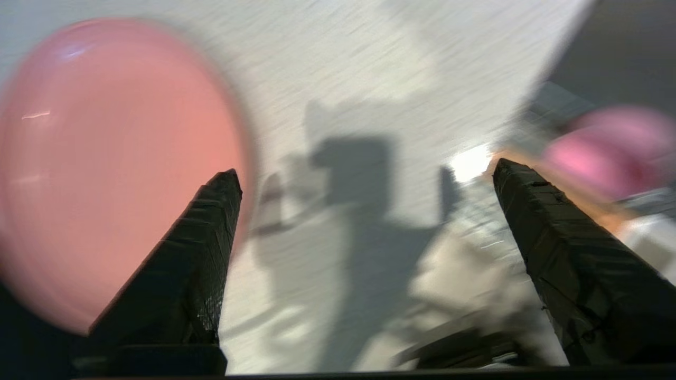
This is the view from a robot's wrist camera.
In this photo, does pixel 572,295 lie less than 200 mm from the point the shot was taken from?
1: Yes
2: No

1

Pixel 619,283 from pixel 626,341, distance (mm)?

12 mm

please estimate depth for pixel 640,317
1: 38 mm
2: 14 mm
3: 63 mm
4: 23 mm

3

Pick the farther one: pixel 626,341 or pixel 202,170.
1: pixel 626,341
2: pixel 202,170

2

What distance separates pixel 593,320 from the camera?
1: 72 mm
2: 49 mm

1

If you measured from the camera, would pixel 38,287 or pixel 619,283 be closer?
1: pixel 619,283
2: pixel 38,287

1

Determine the distance from pixel 640,317 to pixel 202,170.
1: 232 mm
2: 61 mm
3: 119 mm

1

